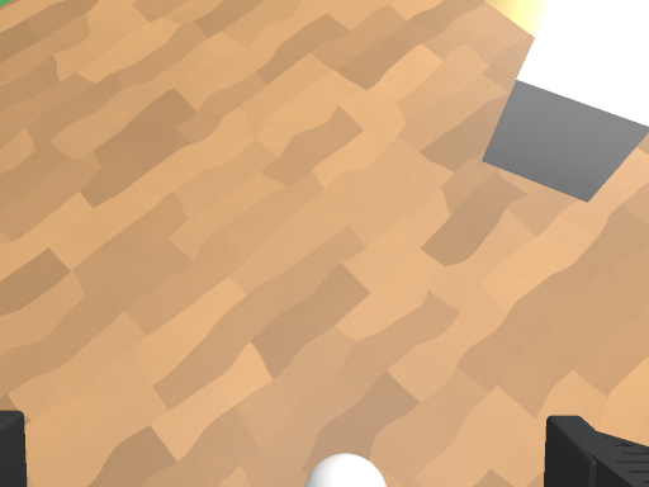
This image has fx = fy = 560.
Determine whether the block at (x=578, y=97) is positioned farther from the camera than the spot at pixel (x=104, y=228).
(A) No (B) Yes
A
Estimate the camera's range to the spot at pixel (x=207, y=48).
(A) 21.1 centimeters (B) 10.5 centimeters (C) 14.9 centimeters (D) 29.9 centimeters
A
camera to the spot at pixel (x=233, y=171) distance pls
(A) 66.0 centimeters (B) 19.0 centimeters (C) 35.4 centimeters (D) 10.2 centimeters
B
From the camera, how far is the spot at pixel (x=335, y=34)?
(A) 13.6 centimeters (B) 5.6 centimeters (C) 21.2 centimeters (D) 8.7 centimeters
C
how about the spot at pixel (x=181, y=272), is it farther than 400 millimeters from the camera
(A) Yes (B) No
B
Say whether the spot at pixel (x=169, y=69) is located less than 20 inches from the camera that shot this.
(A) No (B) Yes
B
